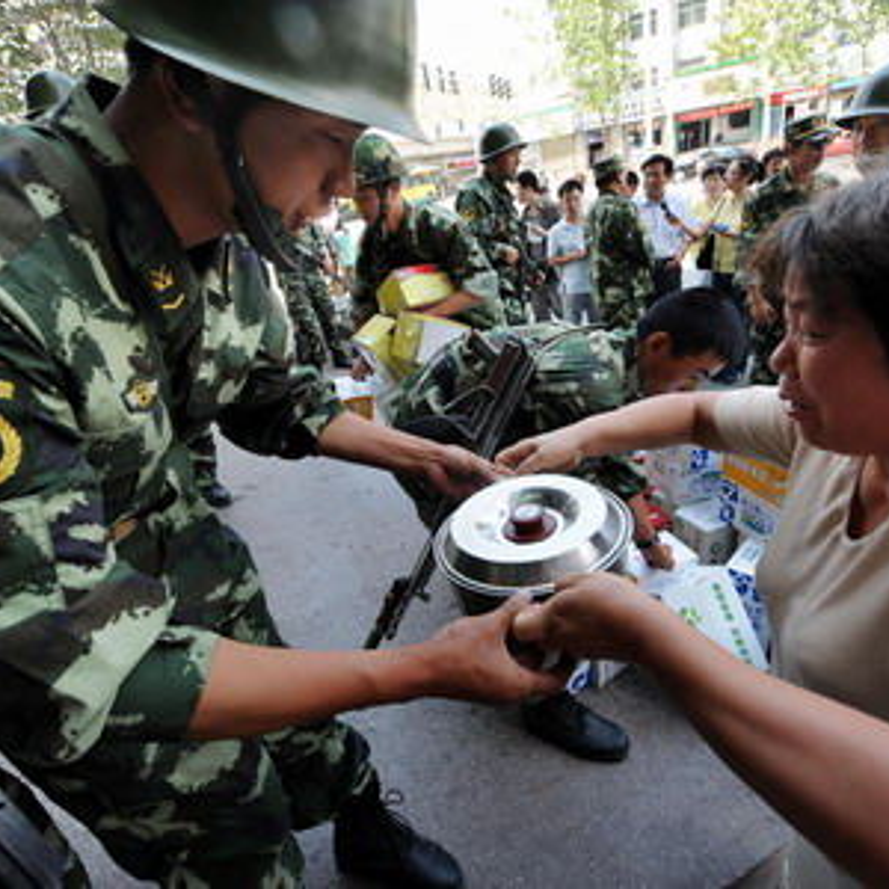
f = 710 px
<question>How much is the width of the black shoe near column 576, row 727? Give it in m. Format: JSON</question>
<answer>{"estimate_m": 0.09}</answer>
<question>camera to the metal pot near column 528, row 537 distance pls
Give it in m. Format: JSON</question>
<answer>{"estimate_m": 0.88}</answer>
<question>How far is the cardboard box near column 748, row 585 from me, looking through this camera? Give it in m. Format: JSON</question>
<answer>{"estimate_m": 1.44}</answer>
